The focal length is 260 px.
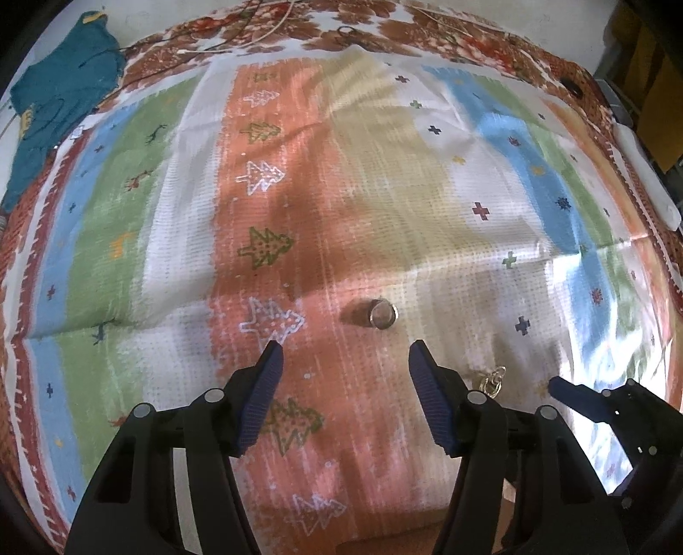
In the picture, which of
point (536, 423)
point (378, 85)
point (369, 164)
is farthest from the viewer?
point (378, 85)

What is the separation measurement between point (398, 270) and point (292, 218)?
90 mm

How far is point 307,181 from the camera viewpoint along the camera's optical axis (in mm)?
209

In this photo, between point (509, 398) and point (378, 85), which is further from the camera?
point (378, 85)

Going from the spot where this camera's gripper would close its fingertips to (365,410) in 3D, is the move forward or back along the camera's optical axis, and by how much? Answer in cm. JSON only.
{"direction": "forward", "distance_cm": 2.3}

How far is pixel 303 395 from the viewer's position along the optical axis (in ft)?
0.50

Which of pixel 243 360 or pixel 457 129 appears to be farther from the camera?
pixel 457 129

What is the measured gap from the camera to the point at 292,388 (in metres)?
0.15

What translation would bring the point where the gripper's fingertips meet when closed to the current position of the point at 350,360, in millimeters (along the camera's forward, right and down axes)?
(34, 3, 16)

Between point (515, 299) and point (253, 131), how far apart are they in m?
0.29

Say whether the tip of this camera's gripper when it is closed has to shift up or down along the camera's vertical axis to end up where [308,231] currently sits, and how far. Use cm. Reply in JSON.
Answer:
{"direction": "up", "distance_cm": 7.3}

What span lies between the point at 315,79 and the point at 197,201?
229 millimetres

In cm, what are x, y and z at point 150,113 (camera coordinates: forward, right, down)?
(23.9, -28.4, -24.4)

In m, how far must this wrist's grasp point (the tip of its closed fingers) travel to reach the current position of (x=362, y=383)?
0.04

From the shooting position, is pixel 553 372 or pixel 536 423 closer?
pixel 536 423

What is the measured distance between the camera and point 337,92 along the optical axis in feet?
0.86

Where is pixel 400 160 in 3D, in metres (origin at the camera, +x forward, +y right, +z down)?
(0.224, 0.051, -0.113)

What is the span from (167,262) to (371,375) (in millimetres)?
174

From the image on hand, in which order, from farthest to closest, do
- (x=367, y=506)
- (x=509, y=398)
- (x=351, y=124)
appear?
(x=351, y=124), (x=509, y=398), (x=367, y=506)

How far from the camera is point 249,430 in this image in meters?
0.07

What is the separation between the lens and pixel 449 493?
5.22 inches

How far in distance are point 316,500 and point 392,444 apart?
65mm

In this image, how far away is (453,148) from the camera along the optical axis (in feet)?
0.79

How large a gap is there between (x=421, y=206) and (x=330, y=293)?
0.352 feet

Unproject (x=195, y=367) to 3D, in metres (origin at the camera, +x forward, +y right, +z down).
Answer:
(0.146, -0.099, 0.057)

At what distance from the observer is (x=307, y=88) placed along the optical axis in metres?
0.26

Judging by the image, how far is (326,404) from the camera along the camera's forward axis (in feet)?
0.50
